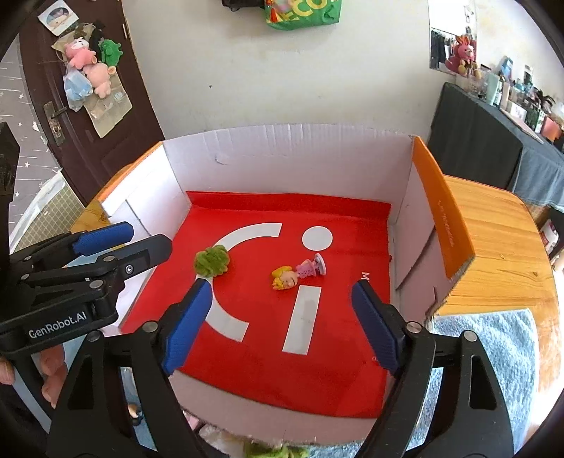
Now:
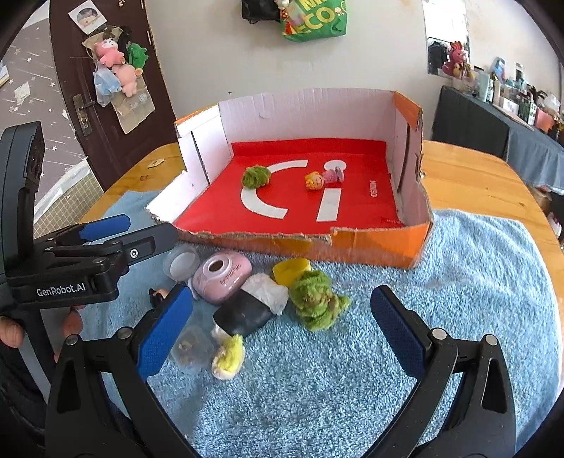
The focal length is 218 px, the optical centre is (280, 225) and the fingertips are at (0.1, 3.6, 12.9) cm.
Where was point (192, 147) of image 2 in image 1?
[130, 219]
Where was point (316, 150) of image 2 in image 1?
[293, 209]
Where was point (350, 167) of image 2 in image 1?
[337, 242]
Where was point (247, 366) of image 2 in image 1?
out of view
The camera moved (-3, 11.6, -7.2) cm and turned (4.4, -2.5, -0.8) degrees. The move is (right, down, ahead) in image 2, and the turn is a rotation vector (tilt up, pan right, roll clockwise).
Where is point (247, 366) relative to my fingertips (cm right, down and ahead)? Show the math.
In image 1: out of view, so can't triangulate
Estimated depth: about 13.1 cm
Right of the camera: about -2.3 cm
Down from the camera: about 10.1 cm
Offset = (right, down, depth) - fingertips = (-2.3, 10.1, 13.1) - (0.1, 3.6, 12.9) = (-2.4, 6.5, 0.2) cm
Would the fingertips close on that exact spot? no
